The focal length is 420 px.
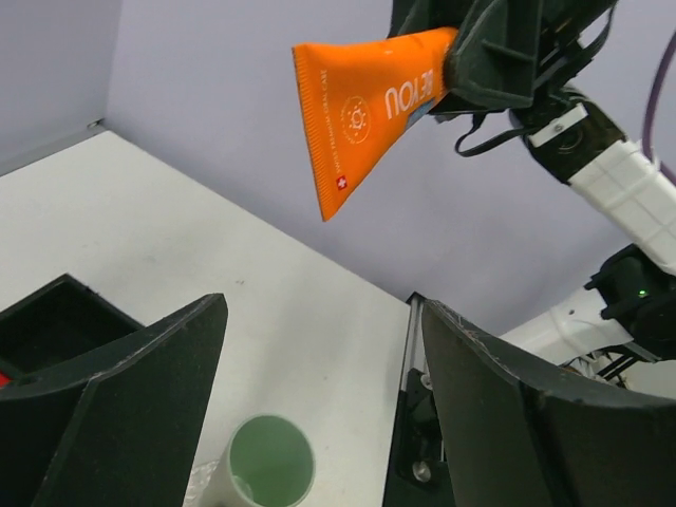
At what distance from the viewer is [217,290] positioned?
65.6 centimetres

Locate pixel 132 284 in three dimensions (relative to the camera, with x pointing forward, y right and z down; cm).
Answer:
(59.1, -29.1, 3.8)

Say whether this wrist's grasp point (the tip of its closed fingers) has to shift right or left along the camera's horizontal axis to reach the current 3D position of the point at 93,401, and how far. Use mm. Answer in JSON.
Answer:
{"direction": "left", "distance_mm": 37}

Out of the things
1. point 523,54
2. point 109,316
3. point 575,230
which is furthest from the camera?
point 575,230

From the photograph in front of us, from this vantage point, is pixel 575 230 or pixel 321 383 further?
pixel 575 230

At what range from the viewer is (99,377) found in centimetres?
7.6

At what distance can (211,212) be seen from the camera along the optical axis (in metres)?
0.778

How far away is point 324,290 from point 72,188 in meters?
0.453

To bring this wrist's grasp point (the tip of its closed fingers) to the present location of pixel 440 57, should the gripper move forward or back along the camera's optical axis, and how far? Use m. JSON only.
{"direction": "forward", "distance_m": 0.022}

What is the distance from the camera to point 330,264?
838 mm

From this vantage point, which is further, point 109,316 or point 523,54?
point 109,316

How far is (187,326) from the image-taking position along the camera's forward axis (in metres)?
0.114

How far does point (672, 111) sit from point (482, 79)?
602mm

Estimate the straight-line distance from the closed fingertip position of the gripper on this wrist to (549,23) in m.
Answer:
0.271

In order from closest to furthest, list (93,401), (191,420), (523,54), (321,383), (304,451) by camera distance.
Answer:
(93,401) < (191,420) < (523,54) < (304,451) < (321,383)

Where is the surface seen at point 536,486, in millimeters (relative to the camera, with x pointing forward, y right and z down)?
(66, 32, 37)

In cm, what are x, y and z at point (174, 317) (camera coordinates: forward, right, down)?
(11.8, -4.6, 1.7)

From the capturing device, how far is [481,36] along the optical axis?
18.7 cm

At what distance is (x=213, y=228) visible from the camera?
75.1 centimetres

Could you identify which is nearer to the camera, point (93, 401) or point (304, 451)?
point (93, 401)

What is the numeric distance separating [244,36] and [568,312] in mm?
653

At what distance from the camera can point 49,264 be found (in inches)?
21.66

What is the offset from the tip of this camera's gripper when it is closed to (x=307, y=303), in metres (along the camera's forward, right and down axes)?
(0.584, -0.044, 0.063)

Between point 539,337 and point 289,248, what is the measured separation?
18.53 inches

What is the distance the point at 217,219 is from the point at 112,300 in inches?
10.33

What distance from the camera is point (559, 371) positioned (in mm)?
83

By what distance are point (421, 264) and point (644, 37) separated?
500 millimetres
